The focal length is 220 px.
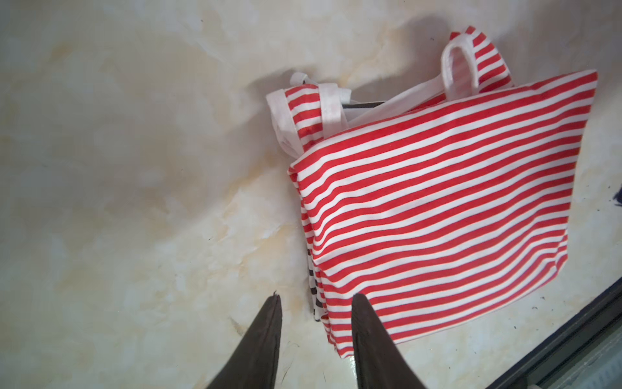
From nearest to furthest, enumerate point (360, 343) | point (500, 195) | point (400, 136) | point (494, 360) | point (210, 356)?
point (360, 343) < point (400, 136) < point (500, 195) < point (210, 356) < point (494, 360)

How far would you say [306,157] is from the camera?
12.4cm

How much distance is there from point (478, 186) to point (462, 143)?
0.033 metres

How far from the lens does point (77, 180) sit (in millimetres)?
147

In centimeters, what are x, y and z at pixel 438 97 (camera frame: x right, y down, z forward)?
(10.0, -6.8, 17.3)

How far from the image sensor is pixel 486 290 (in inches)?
6.26

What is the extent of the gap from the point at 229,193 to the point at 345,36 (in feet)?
0.463

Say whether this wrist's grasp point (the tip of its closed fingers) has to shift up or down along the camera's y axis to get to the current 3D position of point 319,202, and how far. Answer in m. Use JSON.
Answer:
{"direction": "up", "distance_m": 0.043}

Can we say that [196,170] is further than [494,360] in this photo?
No

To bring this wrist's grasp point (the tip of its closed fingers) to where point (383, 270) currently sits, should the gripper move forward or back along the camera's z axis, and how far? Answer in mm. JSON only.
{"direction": "forward", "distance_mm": 55}

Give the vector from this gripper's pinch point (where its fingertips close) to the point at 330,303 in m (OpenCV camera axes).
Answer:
(0.013, 0.024, 0.057)

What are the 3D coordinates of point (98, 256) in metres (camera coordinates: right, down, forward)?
(-0.154, 0.046, 0.156)

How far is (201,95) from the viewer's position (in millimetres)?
152

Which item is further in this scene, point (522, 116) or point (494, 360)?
point (494, 360)

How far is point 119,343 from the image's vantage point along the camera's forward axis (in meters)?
0.168

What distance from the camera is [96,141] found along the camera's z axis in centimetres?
14.5

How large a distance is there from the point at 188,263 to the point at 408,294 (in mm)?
166

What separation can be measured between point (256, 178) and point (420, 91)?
0.143 m

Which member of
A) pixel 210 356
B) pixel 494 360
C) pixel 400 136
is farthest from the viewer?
pixel 494 360

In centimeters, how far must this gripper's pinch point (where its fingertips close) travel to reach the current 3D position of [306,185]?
6.2

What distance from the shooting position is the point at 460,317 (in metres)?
0.160

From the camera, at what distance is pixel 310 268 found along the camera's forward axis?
0.597 ft

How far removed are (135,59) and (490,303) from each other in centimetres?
29.5

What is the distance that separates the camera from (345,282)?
147 millimetres

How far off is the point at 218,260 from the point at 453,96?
216 millimetres

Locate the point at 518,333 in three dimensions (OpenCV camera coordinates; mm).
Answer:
(238, 156, 252)

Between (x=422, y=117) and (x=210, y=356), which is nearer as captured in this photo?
(x=422, y=117)
